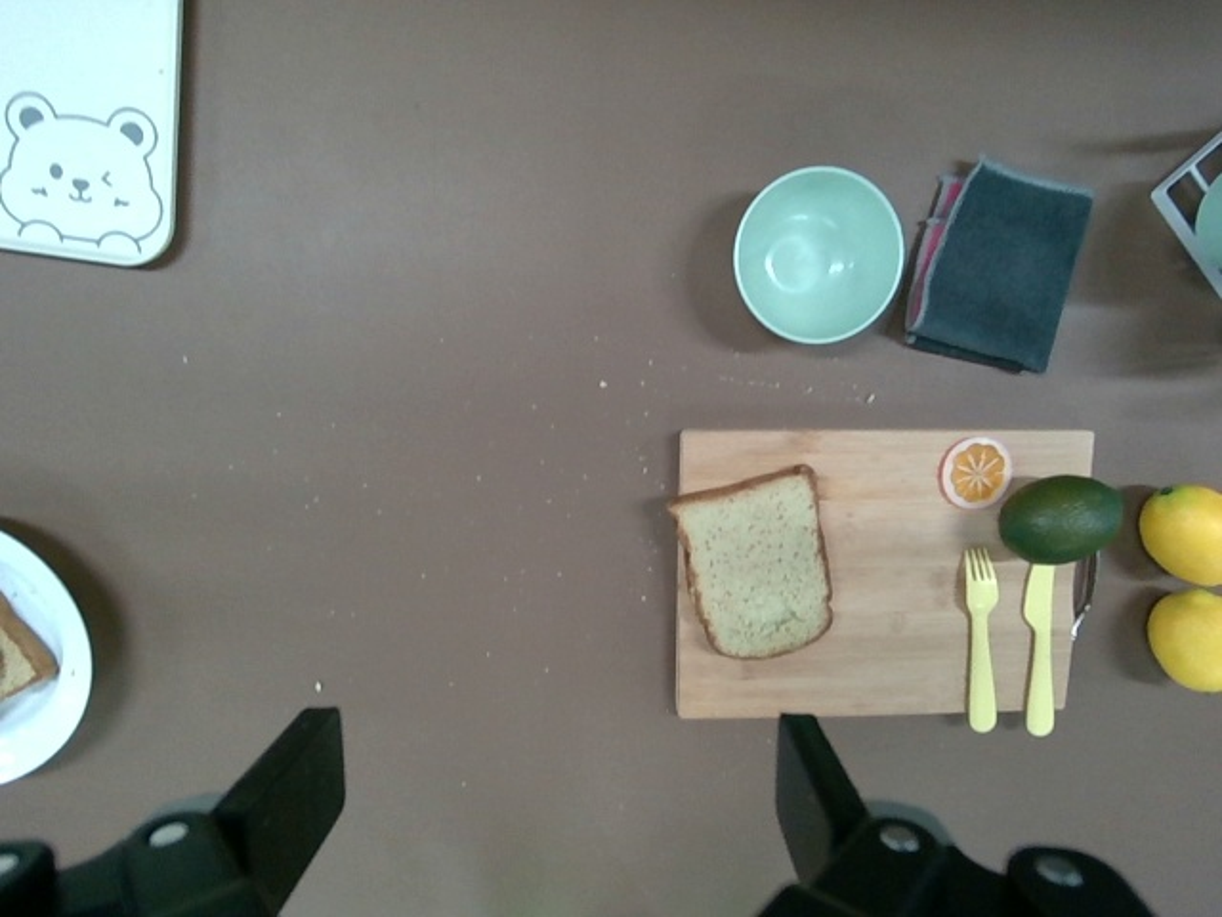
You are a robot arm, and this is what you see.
(1) Suppose you trimmed away the right half of the picture. Would most of the white plate near (41, 717) remain?
Solution: yes
(2) If the white plate near (41, 717) gets towed away from the middle of the image, which side goes first, left or right?
Solution: left
